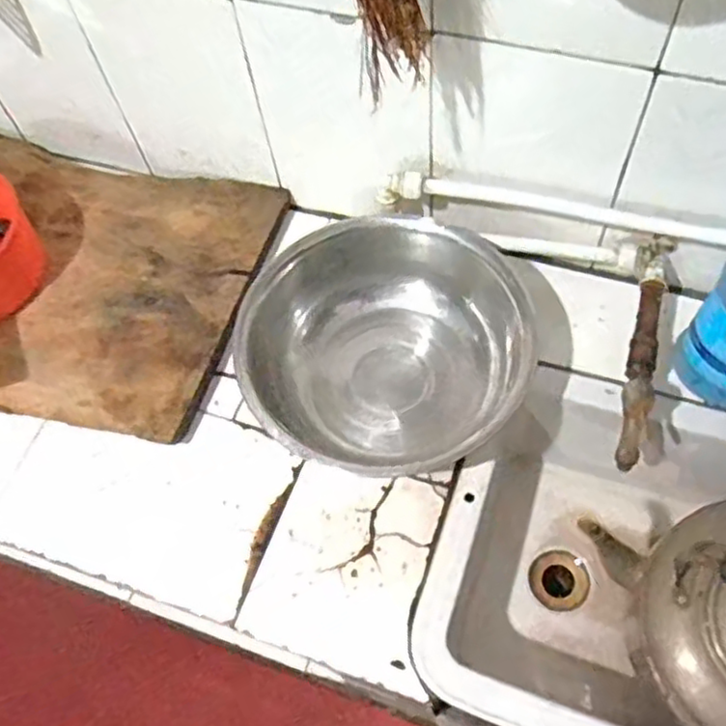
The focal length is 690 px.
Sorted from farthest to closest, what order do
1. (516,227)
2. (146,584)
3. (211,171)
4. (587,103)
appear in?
1. (211,171)
2. (516,227)
3. (146,584)
4. (587,103)

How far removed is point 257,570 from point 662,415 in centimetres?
46.7

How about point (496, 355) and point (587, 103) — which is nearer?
point (587, 103)

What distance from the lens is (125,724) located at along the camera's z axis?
4.089ft

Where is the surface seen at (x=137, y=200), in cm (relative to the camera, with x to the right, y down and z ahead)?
(-29.2, -21.1, 90.9)

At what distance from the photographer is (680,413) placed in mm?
735

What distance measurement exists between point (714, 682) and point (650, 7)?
0.545 metres

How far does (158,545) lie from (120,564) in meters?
0.041

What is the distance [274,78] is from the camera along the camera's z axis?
0.749 meters

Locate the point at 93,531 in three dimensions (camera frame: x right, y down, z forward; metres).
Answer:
(-0.287, 0.180, 0.741)

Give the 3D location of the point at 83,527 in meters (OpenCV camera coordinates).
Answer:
(-0.299, 0.177, 0.744)

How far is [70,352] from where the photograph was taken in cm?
80.7

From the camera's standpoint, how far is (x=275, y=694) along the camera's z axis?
1.296 m

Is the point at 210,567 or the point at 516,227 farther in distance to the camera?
the point at 516,227

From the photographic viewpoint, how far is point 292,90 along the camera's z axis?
29.75 inches

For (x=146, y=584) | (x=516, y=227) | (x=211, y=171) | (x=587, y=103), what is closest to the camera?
(x=587, y=103)

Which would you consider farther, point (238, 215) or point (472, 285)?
point (238, 215)

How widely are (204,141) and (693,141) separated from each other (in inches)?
22.47

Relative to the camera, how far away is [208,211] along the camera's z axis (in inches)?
34.78

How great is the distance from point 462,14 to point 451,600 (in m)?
0.544

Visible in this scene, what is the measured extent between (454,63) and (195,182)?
0.403 metres

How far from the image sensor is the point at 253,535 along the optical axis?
722 millimetres

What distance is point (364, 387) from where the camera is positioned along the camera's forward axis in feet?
2.619
